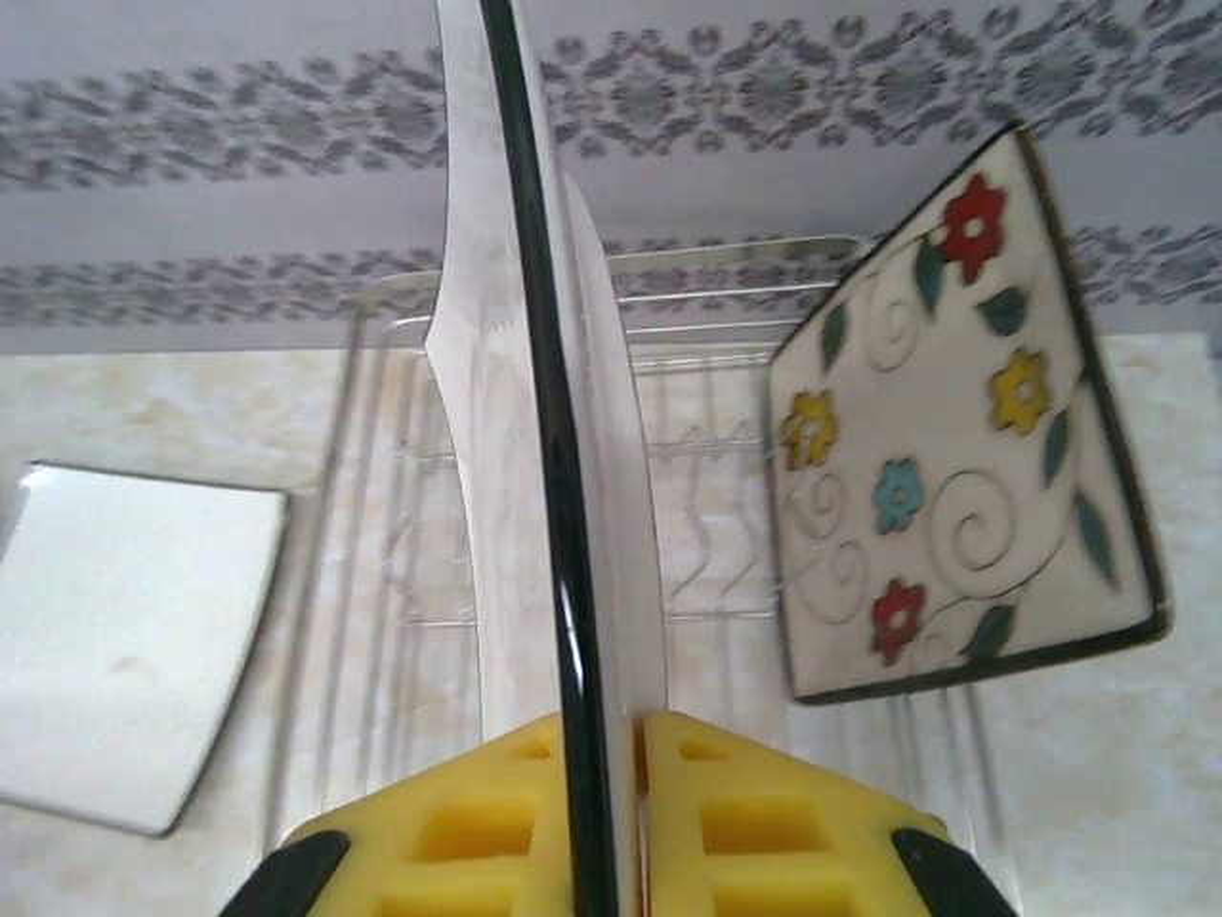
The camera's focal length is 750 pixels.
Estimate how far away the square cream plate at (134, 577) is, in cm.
48.3
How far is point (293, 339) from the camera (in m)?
0.562
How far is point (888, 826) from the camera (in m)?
0.064
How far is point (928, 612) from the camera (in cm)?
31.6
